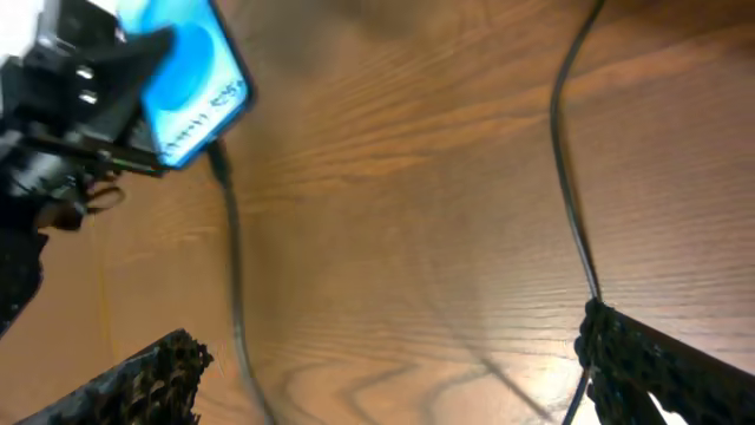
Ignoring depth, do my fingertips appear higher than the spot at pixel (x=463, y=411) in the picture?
Yes.
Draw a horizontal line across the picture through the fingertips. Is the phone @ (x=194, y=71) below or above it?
The phone @ (x=194, y=71) appears above the fingertips in the picture.
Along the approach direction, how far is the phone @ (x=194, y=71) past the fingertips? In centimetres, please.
That'd be 16.1 centimetres.
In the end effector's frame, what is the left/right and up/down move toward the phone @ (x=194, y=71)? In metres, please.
It's 0.105 metres to the left and 0.053 metres up.
